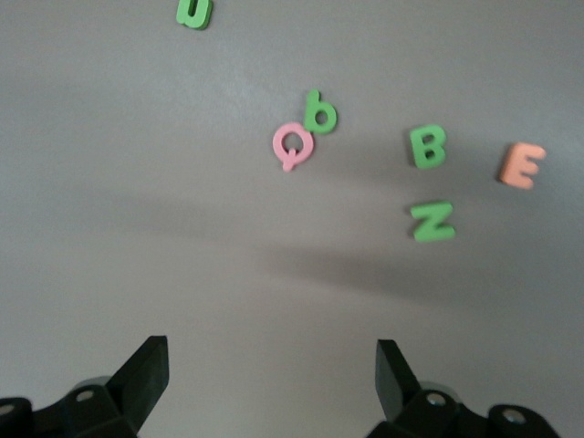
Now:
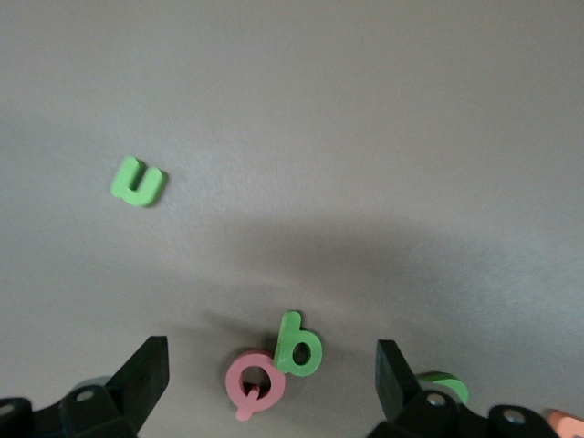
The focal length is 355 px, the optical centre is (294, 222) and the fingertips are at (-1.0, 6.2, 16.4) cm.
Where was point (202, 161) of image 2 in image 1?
out of view
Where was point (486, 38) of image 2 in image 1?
out of view
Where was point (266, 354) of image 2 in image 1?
[298, 122]
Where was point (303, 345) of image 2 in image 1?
[322, 111]
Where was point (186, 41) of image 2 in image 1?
out of view
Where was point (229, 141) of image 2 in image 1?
out of view
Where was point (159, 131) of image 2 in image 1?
out of view
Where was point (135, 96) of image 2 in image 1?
out of view
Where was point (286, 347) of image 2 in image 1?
[310, 113]
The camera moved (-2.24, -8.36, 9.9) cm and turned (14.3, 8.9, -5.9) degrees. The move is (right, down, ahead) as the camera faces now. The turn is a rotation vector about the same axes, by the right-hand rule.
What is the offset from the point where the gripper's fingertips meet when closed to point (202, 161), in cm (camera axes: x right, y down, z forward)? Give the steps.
Same point in image 1: out of view, so can't triangulate
Estimated depth ≈ 20.6 cm
Right of the camera = (x - centre x) · depth / focal length = (202 - 294) · 20.6 / 355 = -5.3 cm
Down from the camera = (y - centre y) · depth / focal length = (161 - 222) · 20.6 / 355 = -3.5 cm
From the fingertips = (right, down, depth) - fingertips = (-5.3, -3.5, 20.6) - (-1.0, 6.2, 16.4) = (-4.3, -9.7, 4.2) cm
Between the fingers? no
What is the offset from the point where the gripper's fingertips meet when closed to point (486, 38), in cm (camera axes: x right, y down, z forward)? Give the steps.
Same point in image 1: out of view, so can't triangulate
Estimated depth ≈ 20.8 cm
Right of the camera ≈ 11.4 cm
Down from the camera ≈ -10.9 cm
From the fingertips = (right, down, depth) - fingertips = (11.4, -10.9, 20.8) - (-1.0, 6.2, 16.4) = (12.4, -17.1, 4.4) cm
Between the fingers? no
